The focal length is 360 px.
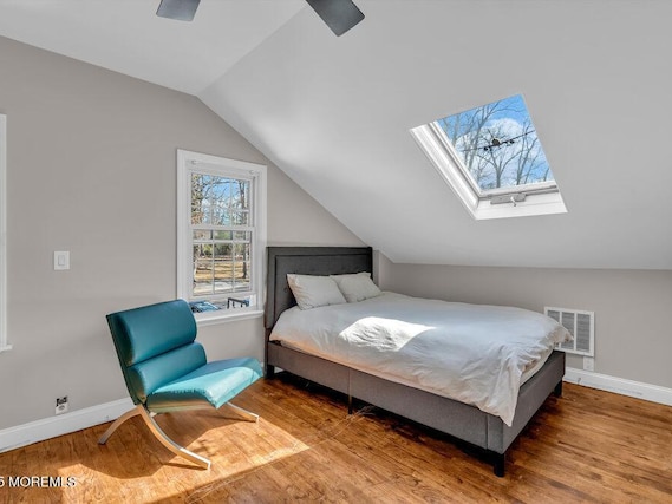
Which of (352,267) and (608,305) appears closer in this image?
(608,305)

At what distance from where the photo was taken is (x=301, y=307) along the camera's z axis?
345 cm

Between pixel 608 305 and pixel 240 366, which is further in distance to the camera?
pixel 608 305

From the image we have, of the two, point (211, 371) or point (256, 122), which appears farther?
point (256, 122)

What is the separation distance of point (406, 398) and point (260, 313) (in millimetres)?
1648

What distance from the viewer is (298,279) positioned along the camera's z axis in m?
3.52

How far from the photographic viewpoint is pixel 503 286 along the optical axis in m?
3.72

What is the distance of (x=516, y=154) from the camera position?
8.98 feet

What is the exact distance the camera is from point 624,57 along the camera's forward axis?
5.43 feet

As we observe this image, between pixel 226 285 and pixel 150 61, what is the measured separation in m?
1.85

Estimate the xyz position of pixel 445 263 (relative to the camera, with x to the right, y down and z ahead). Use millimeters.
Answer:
(1262, 137, 4142)

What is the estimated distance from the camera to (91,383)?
101 inches

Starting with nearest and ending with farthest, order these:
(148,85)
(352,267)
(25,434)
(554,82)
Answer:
(554,82) < (25,434) < (148,85) < (352,267)

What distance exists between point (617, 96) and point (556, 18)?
1.79 feet

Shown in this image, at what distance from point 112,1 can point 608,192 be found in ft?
10.4

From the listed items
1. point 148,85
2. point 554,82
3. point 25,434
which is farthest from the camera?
point 148,85

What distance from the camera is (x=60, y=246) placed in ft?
7.90

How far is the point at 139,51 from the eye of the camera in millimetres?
2404

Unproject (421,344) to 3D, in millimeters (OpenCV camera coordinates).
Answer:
(560, 608, 2376)

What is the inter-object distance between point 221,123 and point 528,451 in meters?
3.40

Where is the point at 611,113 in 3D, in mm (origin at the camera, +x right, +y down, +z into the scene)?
(1460, -732, 1909)

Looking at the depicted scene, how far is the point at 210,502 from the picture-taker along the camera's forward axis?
1.79 metres

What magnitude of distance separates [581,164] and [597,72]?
25.3 inches
